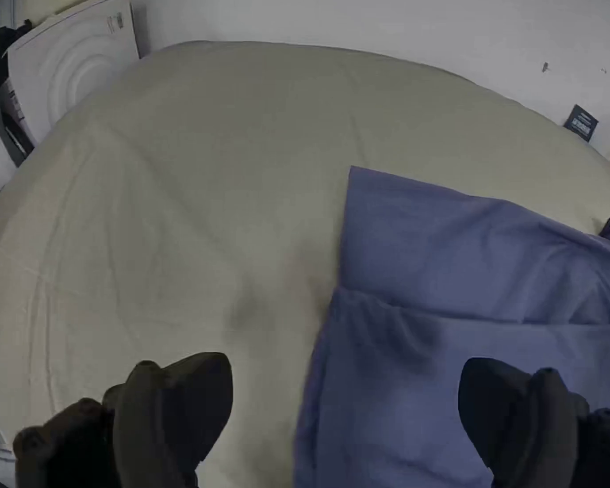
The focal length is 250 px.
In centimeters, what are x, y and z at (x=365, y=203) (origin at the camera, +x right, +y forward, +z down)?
(5.5, 22.4, -3.7)

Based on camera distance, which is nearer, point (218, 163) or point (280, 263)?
point (280, 263)

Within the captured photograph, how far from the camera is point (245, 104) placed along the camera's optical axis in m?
0.352

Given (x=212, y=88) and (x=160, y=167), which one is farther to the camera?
(x=212, y=88)

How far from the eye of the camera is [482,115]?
0.410 meters

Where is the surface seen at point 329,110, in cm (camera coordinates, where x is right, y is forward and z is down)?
(3.0, 34.1, -19.9)

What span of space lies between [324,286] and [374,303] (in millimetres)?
40

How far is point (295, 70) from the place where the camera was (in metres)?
0.458

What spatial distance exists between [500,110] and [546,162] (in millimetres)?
233

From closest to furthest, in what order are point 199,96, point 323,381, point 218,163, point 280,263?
point 323,381
point 280,263
point 218,163
point 199,96

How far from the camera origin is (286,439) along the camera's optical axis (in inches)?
5.15

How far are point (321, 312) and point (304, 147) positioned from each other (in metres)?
0.194

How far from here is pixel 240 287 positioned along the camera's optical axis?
7.41 inches

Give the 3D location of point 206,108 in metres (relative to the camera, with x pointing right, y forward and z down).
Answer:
(-0.164, 0.349, -0.213)

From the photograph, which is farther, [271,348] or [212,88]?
[212,88]

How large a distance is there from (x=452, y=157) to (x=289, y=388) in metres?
0.336

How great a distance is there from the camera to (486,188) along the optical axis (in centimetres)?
25.8

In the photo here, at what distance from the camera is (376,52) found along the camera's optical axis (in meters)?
0.652

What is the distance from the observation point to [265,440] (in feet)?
0.428

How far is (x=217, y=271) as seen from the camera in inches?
7.71

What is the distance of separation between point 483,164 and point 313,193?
261 millimetres

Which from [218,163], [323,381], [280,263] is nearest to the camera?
[323,381]

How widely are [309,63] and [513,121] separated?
53.1 centimetres
